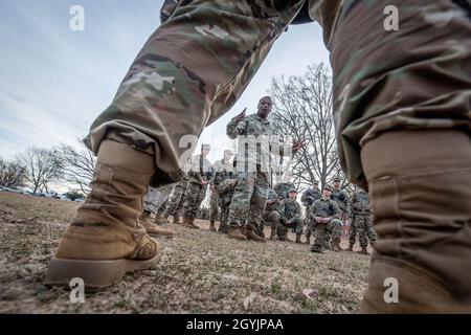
Question: Ignore everything else; how wide is the camouflage jacket at (254, 141)? Give it in m. Reply in plain English.
Answer: I'd say 0.63 m.

Question: Distance of the soldier standing in center at (251, 170) from the lens? Give it in m. Reply in plain English.
Answer: I'd estimate 4.02 m.

Question: Quick question, how long is the soldier standing in center at (251, 170)? Give it in m. Reply in plain English.
Answer: Looks like 1.90 m.

Question: So how far away from us is the camouflage jacket at (254, 141) in this picture? Give it in m. Reply in plain English.
Answer: That's 4.12 m.

